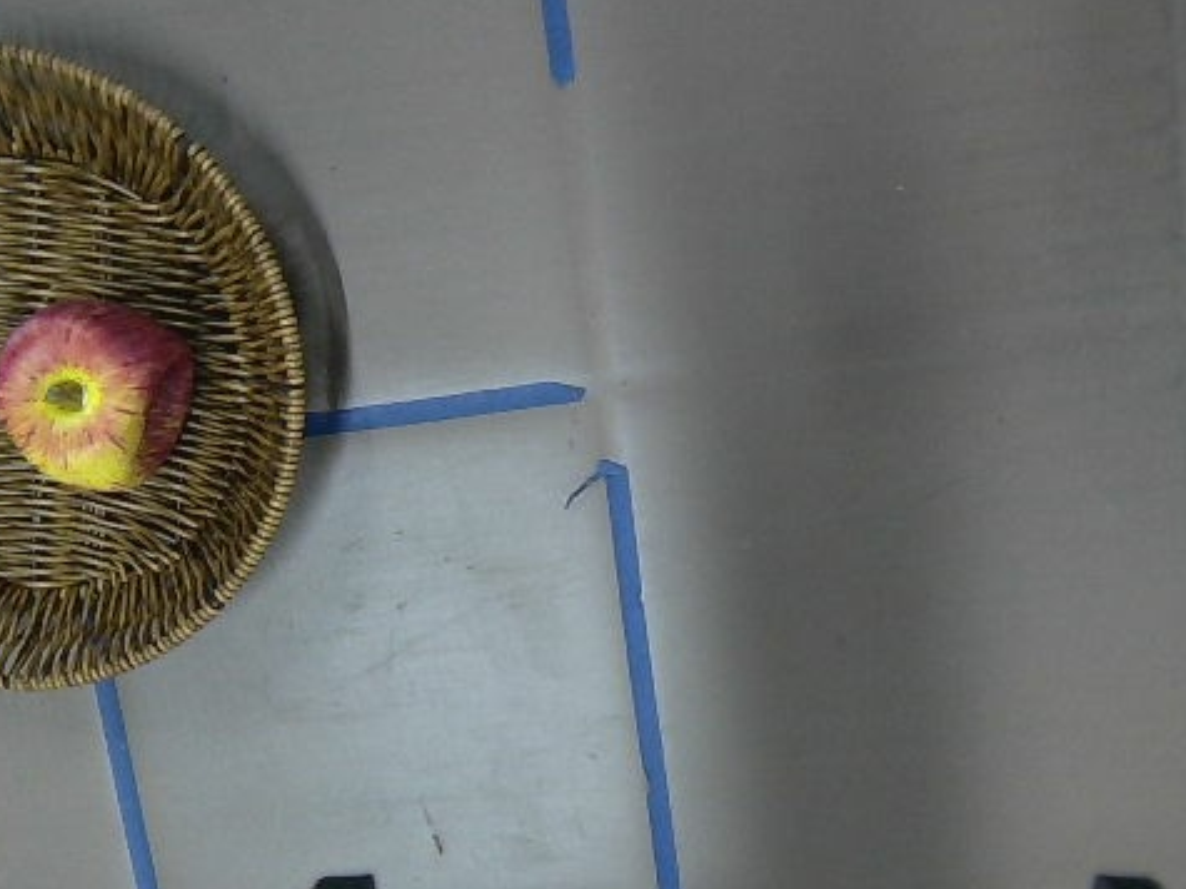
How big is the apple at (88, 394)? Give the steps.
True size ≈ 6.9 cm
Edges: (53, 478), (127, 306)
Size in pixels = √((127 − 53)² + (478 − 306)²) = 187 px
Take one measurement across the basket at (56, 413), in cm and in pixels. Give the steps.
True size ≈ 24.4 cm
Edges: (56, 58), (56, 685)
Size in pixels = 685 − 58 = 627 px
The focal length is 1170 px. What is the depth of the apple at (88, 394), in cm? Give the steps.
Distance = focal length × true size / size in pixels = 1170 × 6.9 / 187 = 43.2 cm
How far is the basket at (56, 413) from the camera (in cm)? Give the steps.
Distance = focal length × true size / size in pixels = 1170 × 24.4 / 627 = 45.5 cm
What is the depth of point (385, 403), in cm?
48.9
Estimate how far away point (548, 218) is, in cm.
47.1
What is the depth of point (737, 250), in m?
0.470
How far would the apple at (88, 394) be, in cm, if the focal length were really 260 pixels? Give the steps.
Distance = focal length × true size / size in pixels = 260 × 6.9 / 187 = 9.6 cm
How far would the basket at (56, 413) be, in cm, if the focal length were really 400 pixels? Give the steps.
Distance = focal length × true size / size in pixels = 400 × 24.4 / 627 = 15.6 cm
